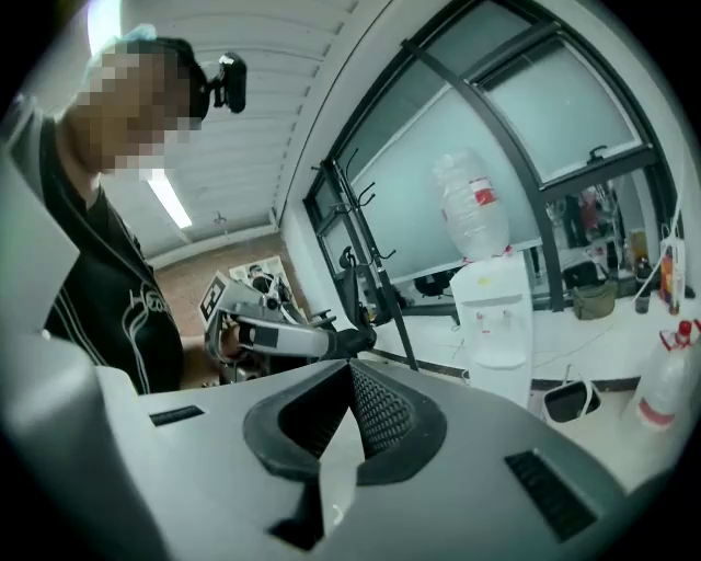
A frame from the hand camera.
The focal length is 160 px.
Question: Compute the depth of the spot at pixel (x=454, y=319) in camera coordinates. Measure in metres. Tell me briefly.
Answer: I'd say 1.1 metres.

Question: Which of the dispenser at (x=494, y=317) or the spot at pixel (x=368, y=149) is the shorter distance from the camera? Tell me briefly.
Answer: The dispenser at (x=494, y=317), by the look of it.

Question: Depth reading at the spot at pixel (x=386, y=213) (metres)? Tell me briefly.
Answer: Around 1.6 metres.

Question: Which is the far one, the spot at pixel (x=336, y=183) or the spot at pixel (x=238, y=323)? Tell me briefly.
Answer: It's the spot at pixel (x=336, y=183).

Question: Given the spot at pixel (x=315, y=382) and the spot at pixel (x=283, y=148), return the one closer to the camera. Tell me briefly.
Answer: The spot at pixel (x=315, y=382) is closest.

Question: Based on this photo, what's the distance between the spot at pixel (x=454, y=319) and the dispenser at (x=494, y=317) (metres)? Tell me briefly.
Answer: Approximately 0.7 metres.

